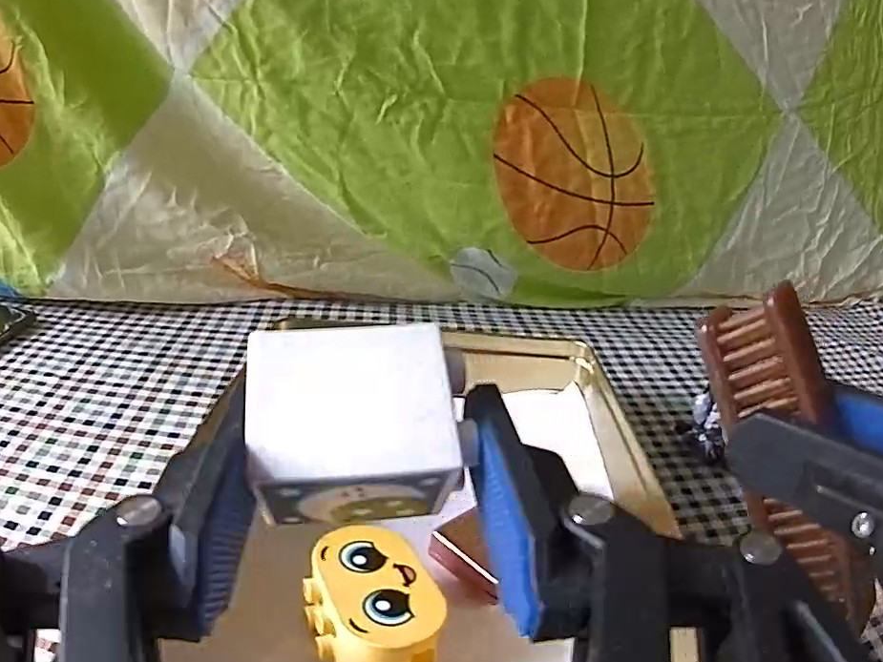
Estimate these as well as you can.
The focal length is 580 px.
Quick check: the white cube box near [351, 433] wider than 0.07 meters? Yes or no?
no
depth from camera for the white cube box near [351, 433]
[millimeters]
98
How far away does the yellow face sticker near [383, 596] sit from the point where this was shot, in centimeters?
17.0
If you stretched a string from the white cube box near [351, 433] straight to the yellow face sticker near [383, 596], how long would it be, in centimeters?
10.9
